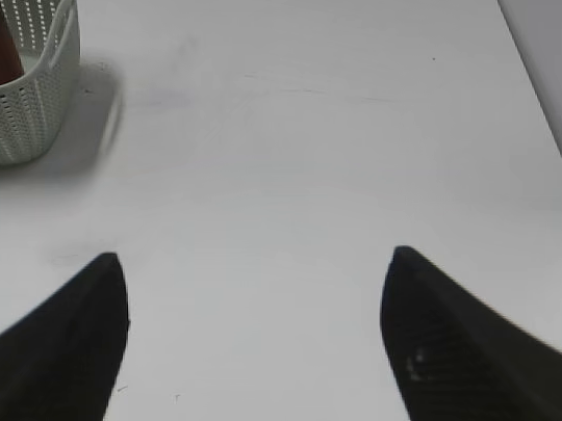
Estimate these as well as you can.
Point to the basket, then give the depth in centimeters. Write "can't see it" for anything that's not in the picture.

(22, 112), 32.1cm

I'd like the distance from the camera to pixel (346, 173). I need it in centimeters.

approximately 39.5cm

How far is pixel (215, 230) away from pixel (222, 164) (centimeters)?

approximately 6.1cm

